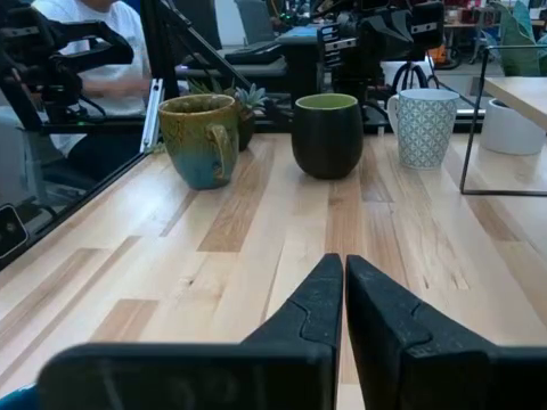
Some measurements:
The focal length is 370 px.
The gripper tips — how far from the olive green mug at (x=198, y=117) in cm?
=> about 41.0 cm
